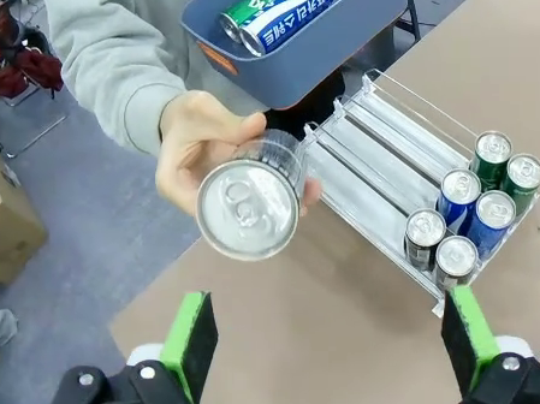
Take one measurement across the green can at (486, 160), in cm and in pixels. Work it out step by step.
Actual span ≈ 4.5 cm
Edge pixels: (474, 157), (506, 165)
Apparent span = √((506 - 474)² + (165 - 157)²) = 33 px
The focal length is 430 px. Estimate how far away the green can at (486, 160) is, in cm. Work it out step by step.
Distance = focal length · actual span / apparent span = 430 · 4.5 / 33 = 58.6 cm
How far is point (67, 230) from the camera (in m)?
1.788
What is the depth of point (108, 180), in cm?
190.0
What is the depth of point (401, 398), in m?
0.542
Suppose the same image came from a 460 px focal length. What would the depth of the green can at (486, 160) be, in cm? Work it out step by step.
Distance = focal length · actual span / apparent span = 460 · 4.5 / 33 = 62.7 cm
